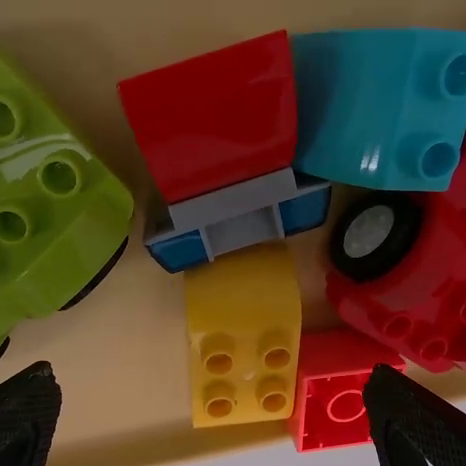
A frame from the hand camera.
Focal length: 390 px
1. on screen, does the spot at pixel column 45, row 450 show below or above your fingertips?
below
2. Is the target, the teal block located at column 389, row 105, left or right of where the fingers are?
right
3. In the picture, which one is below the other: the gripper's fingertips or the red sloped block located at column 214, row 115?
the gripper's fingertips
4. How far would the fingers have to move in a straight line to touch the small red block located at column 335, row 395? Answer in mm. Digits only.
47
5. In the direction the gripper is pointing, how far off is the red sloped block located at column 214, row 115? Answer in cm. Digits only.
1.2
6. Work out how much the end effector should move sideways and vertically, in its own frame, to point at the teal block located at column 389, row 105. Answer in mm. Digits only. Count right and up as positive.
(36, 63)
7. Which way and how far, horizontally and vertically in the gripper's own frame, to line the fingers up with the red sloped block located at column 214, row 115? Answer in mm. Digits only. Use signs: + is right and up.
(1, 61)
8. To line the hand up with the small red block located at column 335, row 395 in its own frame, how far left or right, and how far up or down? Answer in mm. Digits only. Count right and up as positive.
(38, -21)
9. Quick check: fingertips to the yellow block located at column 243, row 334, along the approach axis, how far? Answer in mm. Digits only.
16
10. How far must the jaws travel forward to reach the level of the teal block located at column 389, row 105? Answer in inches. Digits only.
0.5
